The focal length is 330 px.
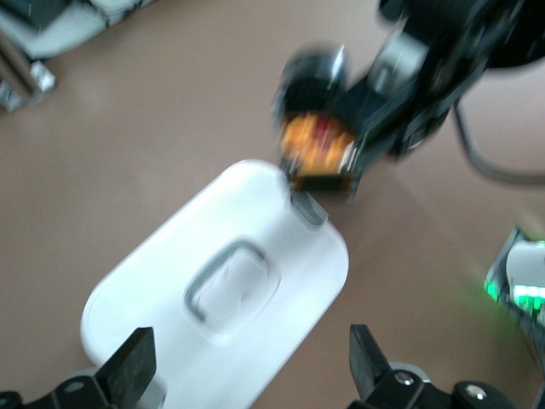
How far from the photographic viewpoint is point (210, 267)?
17.11 inches

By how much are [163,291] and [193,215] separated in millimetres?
104

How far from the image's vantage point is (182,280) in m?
0.420

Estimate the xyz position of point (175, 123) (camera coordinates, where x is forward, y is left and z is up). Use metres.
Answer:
(0.615, 0.186, 0.159)

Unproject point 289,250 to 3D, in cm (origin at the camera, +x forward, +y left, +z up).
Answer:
(47.3, -2.1, -6.0)

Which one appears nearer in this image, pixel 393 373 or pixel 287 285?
pixel 393 373

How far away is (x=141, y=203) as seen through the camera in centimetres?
56.9

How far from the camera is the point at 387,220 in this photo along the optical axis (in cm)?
72.2

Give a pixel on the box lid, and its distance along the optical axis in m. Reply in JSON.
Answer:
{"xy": [255, 256], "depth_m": 0.457}

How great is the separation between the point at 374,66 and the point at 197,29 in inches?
20.32

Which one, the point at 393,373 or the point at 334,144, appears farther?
the point at 334,144

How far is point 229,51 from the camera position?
680 millimetres

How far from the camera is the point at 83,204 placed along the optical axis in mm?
540

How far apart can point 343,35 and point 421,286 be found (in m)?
0.610

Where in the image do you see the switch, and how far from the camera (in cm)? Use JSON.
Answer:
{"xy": [232, 288], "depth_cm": 43.9}

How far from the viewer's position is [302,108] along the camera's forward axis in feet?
0.950

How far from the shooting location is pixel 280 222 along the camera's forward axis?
47.7cm

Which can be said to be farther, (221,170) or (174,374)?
(221,170)

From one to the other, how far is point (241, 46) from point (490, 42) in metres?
0.527
